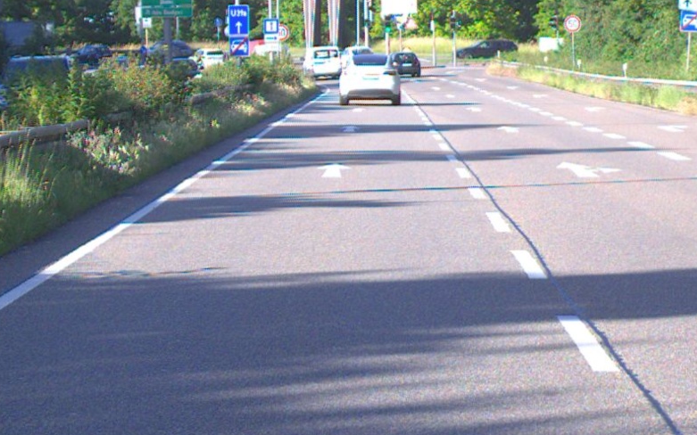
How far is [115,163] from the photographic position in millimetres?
33587

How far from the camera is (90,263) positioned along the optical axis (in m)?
22.3

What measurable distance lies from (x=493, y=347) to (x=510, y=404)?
279 cm

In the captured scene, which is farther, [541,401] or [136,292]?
[136,292]

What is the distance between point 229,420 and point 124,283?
7.77 metres

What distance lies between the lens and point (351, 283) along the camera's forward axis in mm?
20156

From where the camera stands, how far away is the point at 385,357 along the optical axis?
15268 millimetres

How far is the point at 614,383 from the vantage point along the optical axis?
45.9 feet

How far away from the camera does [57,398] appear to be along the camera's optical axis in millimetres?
13454

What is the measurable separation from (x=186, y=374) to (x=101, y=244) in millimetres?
10407

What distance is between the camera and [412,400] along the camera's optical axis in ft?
43.8

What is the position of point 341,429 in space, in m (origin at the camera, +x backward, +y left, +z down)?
(-12.36, 0.03, 0.85)

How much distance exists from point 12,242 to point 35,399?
10264 millimetres

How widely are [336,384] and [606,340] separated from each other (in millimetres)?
2493

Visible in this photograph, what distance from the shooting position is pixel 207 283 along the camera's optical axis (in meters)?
20.3

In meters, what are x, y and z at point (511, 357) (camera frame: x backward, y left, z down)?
(-15.18, -0.81, 0.69)

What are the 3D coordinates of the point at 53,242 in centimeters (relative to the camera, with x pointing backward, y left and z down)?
(-2474, 237, 20)

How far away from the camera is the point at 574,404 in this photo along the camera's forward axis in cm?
1314

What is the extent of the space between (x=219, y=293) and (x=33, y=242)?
4.85m
